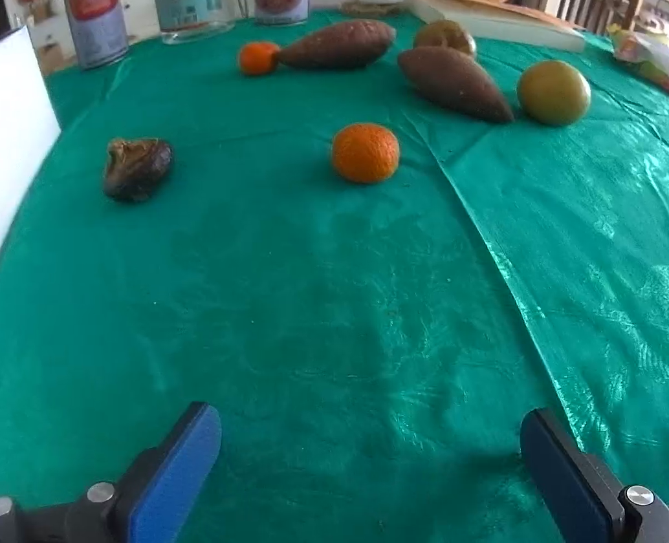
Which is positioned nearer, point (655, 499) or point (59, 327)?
point (655, 499)

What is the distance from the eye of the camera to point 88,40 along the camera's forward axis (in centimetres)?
32.7

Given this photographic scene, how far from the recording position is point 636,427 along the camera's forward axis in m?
0.11

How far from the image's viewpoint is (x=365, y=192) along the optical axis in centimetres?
18.8

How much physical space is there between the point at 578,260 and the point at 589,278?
0.01 m

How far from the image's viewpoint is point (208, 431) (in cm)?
10.6

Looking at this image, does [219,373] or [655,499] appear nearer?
[655,499]

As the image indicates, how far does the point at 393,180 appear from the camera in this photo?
0.634ft

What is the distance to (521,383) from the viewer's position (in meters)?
0.12

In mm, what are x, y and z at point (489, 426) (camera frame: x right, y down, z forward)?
(49, 49, 114)

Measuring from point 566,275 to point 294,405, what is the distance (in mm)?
125

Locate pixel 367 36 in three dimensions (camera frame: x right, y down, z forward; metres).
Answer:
(0.021, -0.179, 0.265)

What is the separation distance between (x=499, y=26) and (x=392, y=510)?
47.3 cm

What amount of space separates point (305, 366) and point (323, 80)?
226 millimetres

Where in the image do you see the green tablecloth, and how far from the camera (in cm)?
(341, 326), 14.0 cm

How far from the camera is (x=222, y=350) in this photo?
135 mm

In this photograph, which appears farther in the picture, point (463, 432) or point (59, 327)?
point (59, 327)

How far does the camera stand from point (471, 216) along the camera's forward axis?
17.5cm
